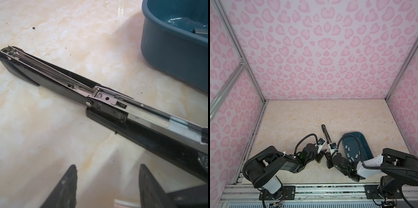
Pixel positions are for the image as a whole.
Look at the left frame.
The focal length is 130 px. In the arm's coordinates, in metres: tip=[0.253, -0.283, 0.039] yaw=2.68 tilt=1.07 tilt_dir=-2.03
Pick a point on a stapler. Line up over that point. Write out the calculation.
Stapler: pixel (107, 101)
Where the gripper would land: (105, 177)
Error right in the picture ≈ 0.001 m
Error up in the picture ≈ 0.060 m
Picture right, in the arm's axes = (cos(yaw), sin(yaw)) = (cos(2.68), sin(2.68)) = (-0.895, 0.445)
Picture up, in the arm's axes = (-sin(yaw), cos(yaw)) = (-0.445, -0.895)
Move = error right × picture right + error up × picture up = 0.001 × (-0.895, 0.445) + 0.060 × (-0.445, -0.895) = (-0.028, -0.053) m
Goal = tip + move = (0.253, -0.283) + (-0.028, -0.053) = (0.225, -0.336) m
Distance to move = √((-0.028)² + (-0.053)²) = 0.060 m
Already lined up (within 0.02 m)? 0.060 ≥ 0.02, so no
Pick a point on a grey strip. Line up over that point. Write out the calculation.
Grey strip: pixel (185, 128)
Where the gripper would land: (105, 177)
Error right in the picture ≈ 0.068 m
Error up in the picture ≈ 0.030 m
Picture right, in the arm's axes = (cos(yaw), sin(yaw)) = (cos(2.68), sin(2.68)) = (-0.895, 0.445)
Picture up, in the arm's axes = (-sin(yaw), cos(yaw)) = (-0.445, -0.895)
Move = error right × picture right + error up × picture up = 0.068 × (-0.895, 0.445) + 0.030 × (-0.445, -0.895) = (-0.074, 0.003) m
Goal = tip + move = (0.253, -0.283) + (-0.074, 0.003) = (0.179, -0.280) m
Distance to move = √((-0.074)² + 0.003²) = 0.074 m
Already lined up (within 0.02 m)? 0.074 ≥ 0.02, so no
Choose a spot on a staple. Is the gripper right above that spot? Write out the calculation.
Staple: pixel (202, 32)
Where the gripper would land: (105, 177)
Error right in the picture ≈ 0.169 m
Error up in the picture ≈ 0.204 m
Picture right, in the arm's axes = (cos(yaw), sin(yaw)) = (cos(2.68), sin(2.68)) = (-0.895, 0.445)
Picture up, in the arm's axes = (-sin(yaw), cos(yaw)) = (-0.445, -0.895)
Move = error right × picture right + error up × picture up = 0.169 × (-0.895, 0.445) + 0.204 × (-0.445, -0.895) = (-0.242, -0.107) m
Goal = tip + move = (0.253, -0.283) + (-0.242, -0.107) = (0.011, -0.390) m
Distance to move = √((-0.242)² + (-0.107)²) = 0.265 m
Lined up (within 0.02 m)? 0.265 ≥ 0.02, so no
